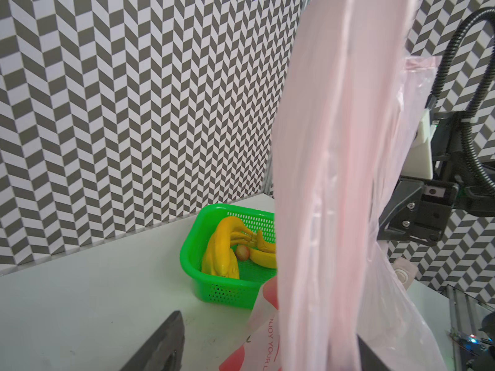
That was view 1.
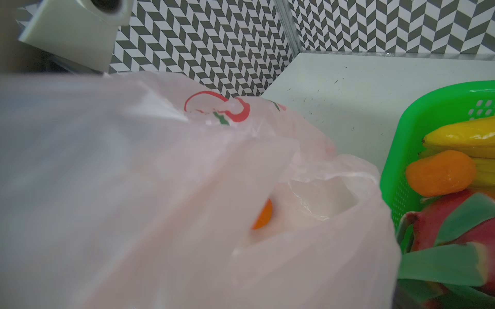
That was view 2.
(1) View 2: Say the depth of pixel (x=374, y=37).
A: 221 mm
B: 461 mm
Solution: B
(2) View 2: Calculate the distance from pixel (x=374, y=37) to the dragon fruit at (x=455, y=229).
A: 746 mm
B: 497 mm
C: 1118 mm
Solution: B
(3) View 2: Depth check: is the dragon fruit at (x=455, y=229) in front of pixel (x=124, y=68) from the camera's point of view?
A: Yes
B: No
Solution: A
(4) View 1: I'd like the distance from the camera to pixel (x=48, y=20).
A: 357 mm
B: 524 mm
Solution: A
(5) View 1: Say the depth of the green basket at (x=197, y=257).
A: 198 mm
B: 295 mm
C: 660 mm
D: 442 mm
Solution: D
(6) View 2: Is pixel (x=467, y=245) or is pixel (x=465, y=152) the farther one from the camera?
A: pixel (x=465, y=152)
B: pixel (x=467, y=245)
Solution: A
